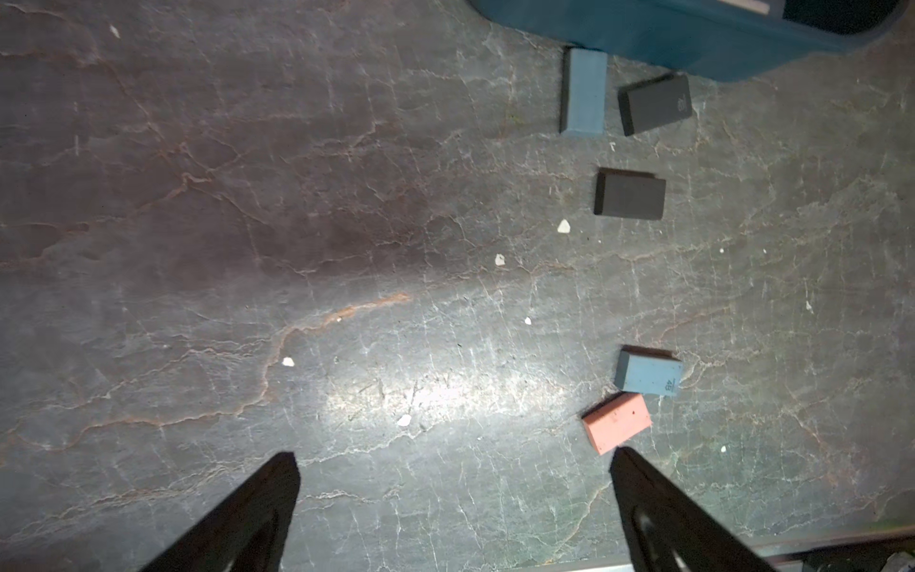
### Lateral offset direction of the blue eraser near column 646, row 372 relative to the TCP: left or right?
Right

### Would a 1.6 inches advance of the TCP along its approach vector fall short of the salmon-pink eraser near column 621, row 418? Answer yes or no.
Yes

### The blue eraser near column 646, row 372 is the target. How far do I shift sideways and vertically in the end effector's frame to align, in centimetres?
Right: 13.4 centimetres, down: 6.5 centimetres

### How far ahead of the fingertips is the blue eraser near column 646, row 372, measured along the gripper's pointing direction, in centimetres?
11.2 centimetres

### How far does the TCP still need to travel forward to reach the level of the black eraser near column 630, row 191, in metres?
0.149 metres

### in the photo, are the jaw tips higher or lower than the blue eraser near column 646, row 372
Lower

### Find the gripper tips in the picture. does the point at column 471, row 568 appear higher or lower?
Lower

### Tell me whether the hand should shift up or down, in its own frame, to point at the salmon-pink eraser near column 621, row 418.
Down

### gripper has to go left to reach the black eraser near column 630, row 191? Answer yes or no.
No

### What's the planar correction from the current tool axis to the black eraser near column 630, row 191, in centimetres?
Right: 11.5 centimetres, up: 4.4 centimetres

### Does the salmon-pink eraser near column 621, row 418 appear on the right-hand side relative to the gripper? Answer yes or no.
Yes

